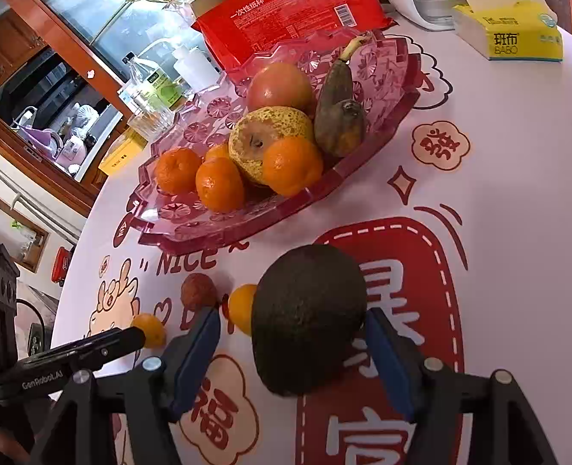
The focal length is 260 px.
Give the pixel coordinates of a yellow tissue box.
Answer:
(509, 33)

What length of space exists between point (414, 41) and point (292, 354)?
1.299 ft

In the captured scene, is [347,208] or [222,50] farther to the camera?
[222,50]

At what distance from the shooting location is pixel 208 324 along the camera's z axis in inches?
3.93

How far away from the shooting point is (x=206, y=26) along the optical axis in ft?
0.961

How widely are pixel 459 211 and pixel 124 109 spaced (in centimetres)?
81.0

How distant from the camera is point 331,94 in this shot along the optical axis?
0.190 metres

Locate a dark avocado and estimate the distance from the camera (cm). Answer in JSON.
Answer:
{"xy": [310, 320], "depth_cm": 9.9}

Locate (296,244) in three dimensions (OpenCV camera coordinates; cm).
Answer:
(0.7, 0.8, 19.2)

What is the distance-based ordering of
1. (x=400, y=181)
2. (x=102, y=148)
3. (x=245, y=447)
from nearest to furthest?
(x=245, y=447), (x=400, y=181), (x=102, y=148)

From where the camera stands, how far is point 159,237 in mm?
164

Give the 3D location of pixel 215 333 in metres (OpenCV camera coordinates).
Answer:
(-0.031, 0.043, 0.104)

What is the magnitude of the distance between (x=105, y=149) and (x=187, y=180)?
1.517 meters

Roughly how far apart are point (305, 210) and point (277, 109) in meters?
0.082

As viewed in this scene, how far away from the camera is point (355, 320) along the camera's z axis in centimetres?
10.4

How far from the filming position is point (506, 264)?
0.112 meters

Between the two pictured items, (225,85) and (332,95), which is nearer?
(332,95)

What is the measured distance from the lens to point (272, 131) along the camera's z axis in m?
0.182

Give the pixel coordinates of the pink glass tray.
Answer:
[227,234]

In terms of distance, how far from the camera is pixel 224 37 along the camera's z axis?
1.021ft
